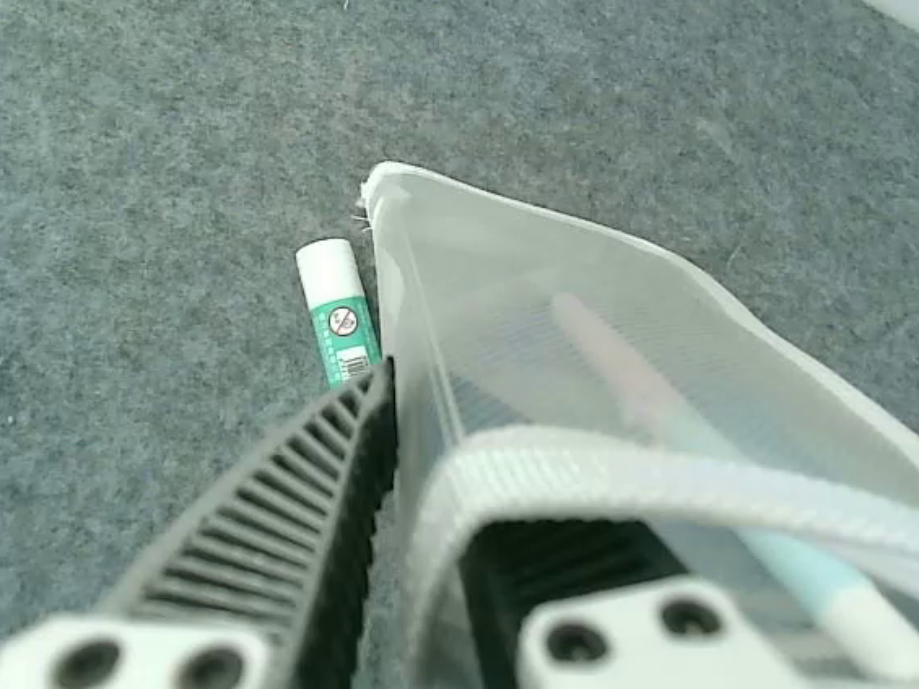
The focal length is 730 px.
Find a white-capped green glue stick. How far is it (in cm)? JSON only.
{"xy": [327, 270], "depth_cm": 27.9}
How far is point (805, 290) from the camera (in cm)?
35.3
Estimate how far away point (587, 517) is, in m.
0.093
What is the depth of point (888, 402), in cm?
34.0
